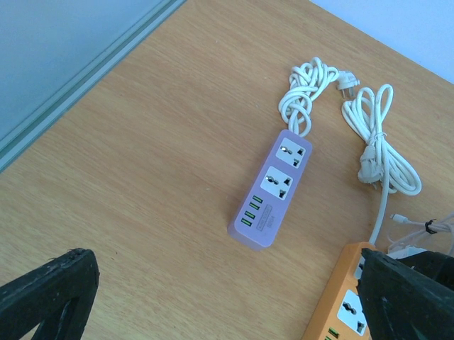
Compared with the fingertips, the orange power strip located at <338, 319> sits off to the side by 0.117 m to the right.
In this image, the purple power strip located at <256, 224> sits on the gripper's right.
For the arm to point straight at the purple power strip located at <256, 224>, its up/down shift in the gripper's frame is 0.122 m down.
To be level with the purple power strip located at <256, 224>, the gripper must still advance 0.182 m.
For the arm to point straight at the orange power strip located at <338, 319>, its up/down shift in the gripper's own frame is 0.198 m down.
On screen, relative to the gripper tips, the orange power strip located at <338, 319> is lower.
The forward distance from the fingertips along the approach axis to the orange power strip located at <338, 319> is 0.122 m.
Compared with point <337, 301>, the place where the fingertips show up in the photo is higher.
